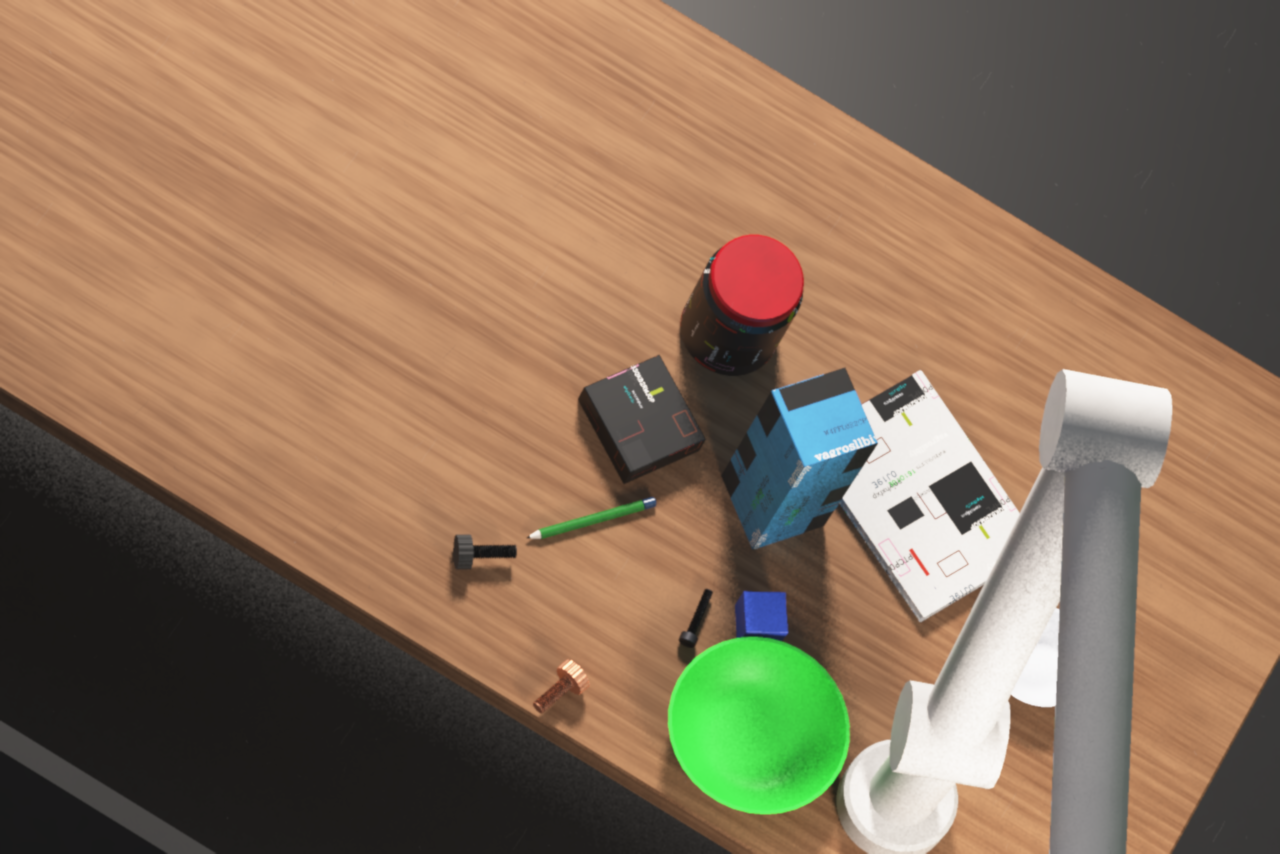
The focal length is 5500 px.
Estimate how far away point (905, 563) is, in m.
4.59
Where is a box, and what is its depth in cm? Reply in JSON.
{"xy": [799, 458], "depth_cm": 440.6}
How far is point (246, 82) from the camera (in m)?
4.64
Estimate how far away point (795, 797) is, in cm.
448.5
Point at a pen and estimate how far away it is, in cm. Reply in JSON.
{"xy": [594, 518], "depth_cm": 455.5}
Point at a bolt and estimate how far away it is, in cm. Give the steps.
Location: (566, 683)
Endpoints: (538, 711), (581, 669)
Apparent size = √((581 − 538)² + (711 − 669)²) = 60 px
Physical size ≈ 4.9 cm
Depth = focal length × physical size ÷ apparent size = 5500 × 4.9 ÷ 60 = 449.2 cm
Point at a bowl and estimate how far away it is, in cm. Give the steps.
Location: (759, 725)
Endpoints: (693, 660), (823, 790)
Apparent size = √((823 − 693)² + (790 − 660)²) = 184 px
Physical size ≈ 15.0 cm
Depth = focal length × physical size ÷ apparent size = 5500 × 15.0 ÷ 184 = 448.4 cm
